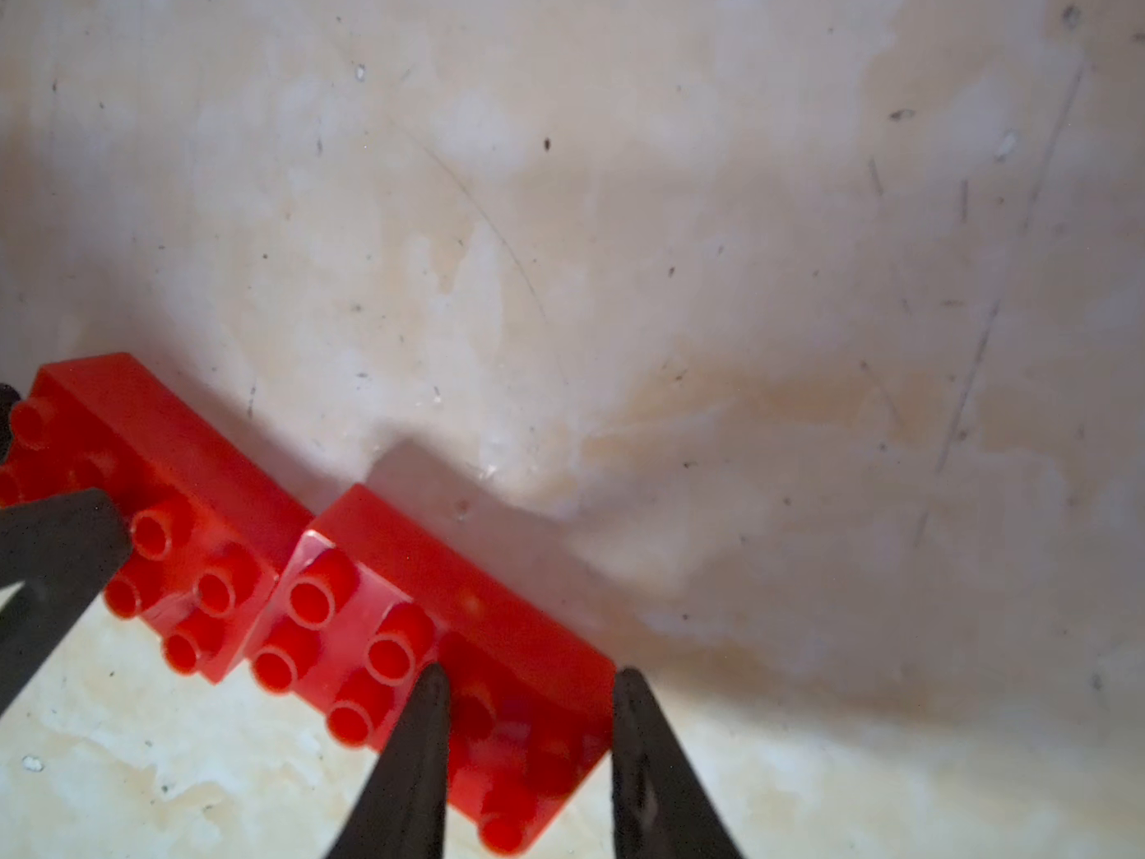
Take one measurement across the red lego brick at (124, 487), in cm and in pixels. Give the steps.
True size: about 6.0 cm
Opposite edges: (24, 400), (261, 608)
Size in pixels = sqrt((261 - 24)^2 + (608 - 400)^2) = 315 px
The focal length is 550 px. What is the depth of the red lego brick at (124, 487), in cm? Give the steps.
Depth = focal length * true size / size in pixels = 550 * 6.0 / 315 = 10.5 cm
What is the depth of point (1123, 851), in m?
0.10
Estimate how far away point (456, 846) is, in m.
0.13
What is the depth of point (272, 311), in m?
0.12
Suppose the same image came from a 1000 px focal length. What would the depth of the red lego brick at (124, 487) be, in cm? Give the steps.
Depth = focal length * true size / size in pixels = 1000 * 6.0 / 315 = 19.0 cm
